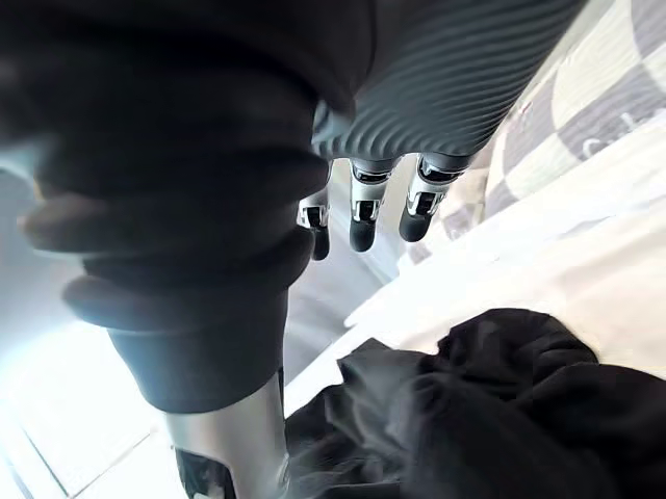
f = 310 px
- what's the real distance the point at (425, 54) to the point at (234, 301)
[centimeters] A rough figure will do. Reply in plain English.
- Just about 6 cm.
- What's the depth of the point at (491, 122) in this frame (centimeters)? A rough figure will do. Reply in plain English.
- Depth: 8 cm.
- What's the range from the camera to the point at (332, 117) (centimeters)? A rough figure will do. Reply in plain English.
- The depth is 6 cm.
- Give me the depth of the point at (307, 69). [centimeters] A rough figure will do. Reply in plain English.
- Roughly 5 cm.
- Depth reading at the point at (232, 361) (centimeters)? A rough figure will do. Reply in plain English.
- Roughly 7 cm from the viewpoint.
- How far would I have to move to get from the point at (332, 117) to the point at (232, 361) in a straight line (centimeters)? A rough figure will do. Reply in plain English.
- Estimated: 5 cm.
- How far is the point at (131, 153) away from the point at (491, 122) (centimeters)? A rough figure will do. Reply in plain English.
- Around 8 cm, point to point.
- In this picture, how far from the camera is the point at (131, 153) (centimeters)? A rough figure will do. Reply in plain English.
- The camera is 4 cm from the point at (131, 153).
